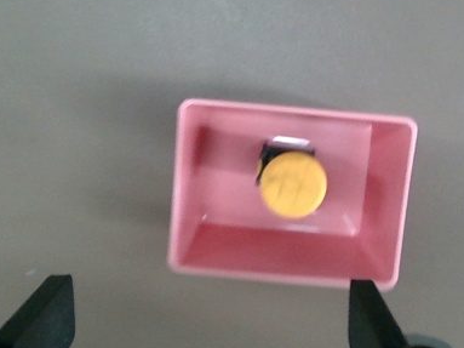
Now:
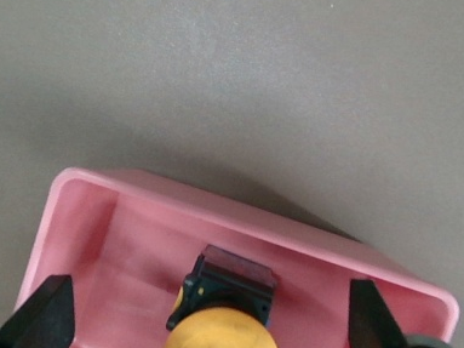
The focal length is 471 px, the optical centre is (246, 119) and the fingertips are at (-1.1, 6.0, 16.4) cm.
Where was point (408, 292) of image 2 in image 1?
[389, 128]
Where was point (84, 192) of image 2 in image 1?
[195, 113]
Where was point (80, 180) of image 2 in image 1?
[194, 104]
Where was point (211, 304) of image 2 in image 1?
[280, 153]
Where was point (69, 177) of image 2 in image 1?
[188, 104]
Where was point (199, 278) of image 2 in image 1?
[268, 151]
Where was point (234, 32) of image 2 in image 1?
[250, 0]
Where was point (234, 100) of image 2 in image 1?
[261, 44]
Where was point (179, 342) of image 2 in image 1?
[269, 174]
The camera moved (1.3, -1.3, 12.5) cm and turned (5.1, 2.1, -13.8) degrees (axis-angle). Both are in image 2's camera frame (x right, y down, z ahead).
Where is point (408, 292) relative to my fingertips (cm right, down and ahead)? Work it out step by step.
Same point in image 1: (389, 128)
Lens distortion: small
Corrected for the turn = (389, 128) rotated by (-5.1, -2.1, 13.8) degrees = (360, 201)
Parallax in y = 201 − 292 = -91 px
Pixels from centre = 201 − 119 = 82 px
Depth = (focal length × move down − pixels from centre × move ahead) / parallax = (471 × (-1.3) − 82 × 12.5) / (-91) = (-612.3 − 1025) / (-91) = -1637.3 / (-91) = 18.0 cm
Right of the camera = (x − centre x) × depth / focal length = (408 − 246) × 18.0 / 471 = 6.2 cm
Down from the camera = (y − centre y) × depth / focal length = (292 − 119) × 18.0 / 471 = 6.6 cm
From the fingertips = (right, down, depth) − fingertips = (6.2, 6.6, 18.0) − (-1.1, 6.0, 16.4) = (7.3, 0.6, 1.6) cm
Is that point where the fingertips would close? no
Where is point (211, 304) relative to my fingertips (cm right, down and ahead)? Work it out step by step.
Same point in image 1: (280, 153)
Lens distortion: small
Corrected for the turn = (280, 153) rotated by (-5.1, -2.1, 13.8) degrees = (249, 200)
Parallax in y = 200 − 304 = -104 px
Pixels from centre = 200 − 119 = 81 px
Depth = (focal length × move down − pixels from centre × move ahead) / parallax = (471 × (-1.3) − 81 × 12.5) / (-104) = (-612.3 − 1012.5) / (-104) = -1624.8 / (-104) = 15.6 cm
Right of the camera = (x − centre x) × depth / focal length = (211 − 246) × 15.6 / 471 = -1.2 cm
Down from the camera = (y − centre y) × depth / focal length = (304 − 119) × 15.6 / 471 = 6.1 cm
From the fingertips = (right, down, depth) − fingertips = (-1.2, 6.1, 15.6) − (-1.1, 6.0, 16.4) = (-0.1, 0.1, -0.8) cm
Is that point where the fingertips would close? yes
